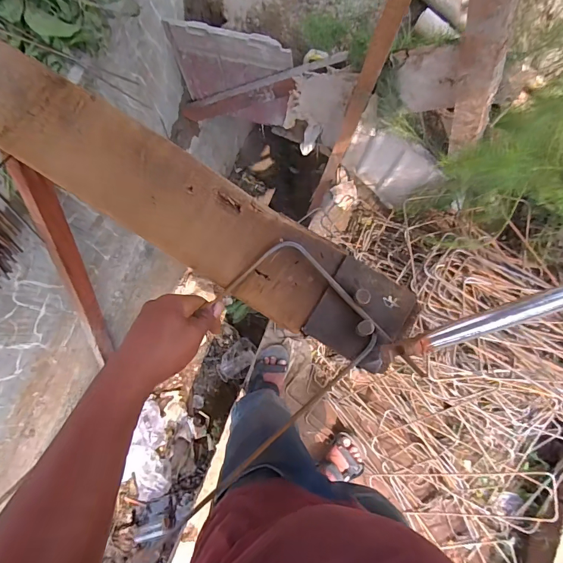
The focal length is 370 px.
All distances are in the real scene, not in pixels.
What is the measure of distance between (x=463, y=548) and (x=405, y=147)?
121.4 cm

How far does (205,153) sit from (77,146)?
3.940ft

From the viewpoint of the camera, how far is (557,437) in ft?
3.449

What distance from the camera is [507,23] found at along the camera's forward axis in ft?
1.672

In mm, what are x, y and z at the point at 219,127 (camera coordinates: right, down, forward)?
(-262, -648, 1567)

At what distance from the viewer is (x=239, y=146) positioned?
6.151 ft

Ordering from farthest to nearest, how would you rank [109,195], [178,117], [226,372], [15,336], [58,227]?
[226,372] > [178,117] > [15,336] > [58,227] > [109,195]

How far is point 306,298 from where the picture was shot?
41.4 cm

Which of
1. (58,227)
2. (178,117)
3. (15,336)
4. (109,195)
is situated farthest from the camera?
(178,117)

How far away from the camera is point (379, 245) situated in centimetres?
119.1

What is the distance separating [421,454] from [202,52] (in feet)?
4.675

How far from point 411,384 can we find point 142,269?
3.465 ft

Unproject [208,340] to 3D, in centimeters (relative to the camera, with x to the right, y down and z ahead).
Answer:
(-36.1, 29.0, 184.1)

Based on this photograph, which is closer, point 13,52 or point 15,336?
point 13,52

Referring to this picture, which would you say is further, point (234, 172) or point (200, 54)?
point (234, 172)

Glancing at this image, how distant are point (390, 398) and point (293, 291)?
88.0 cm

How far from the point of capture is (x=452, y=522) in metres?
1.142

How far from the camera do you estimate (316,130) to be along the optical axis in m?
1.246

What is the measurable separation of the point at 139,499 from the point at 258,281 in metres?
1.735

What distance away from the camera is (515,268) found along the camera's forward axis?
0.958m

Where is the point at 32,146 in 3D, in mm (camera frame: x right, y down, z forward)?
(-305, -165, 455)

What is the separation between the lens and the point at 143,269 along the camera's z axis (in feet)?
4.758

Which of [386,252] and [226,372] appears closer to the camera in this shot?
[386,252]
